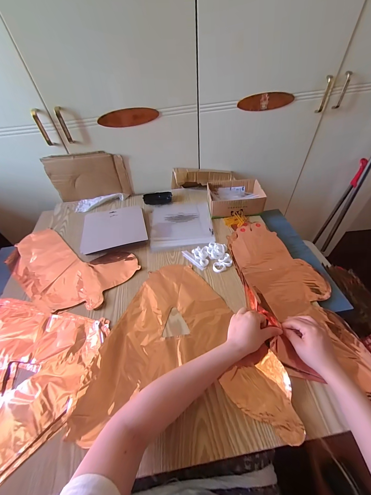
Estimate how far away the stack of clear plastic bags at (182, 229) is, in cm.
70.7
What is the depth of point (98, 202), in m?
0.779
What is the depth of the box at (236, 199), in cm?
71.5
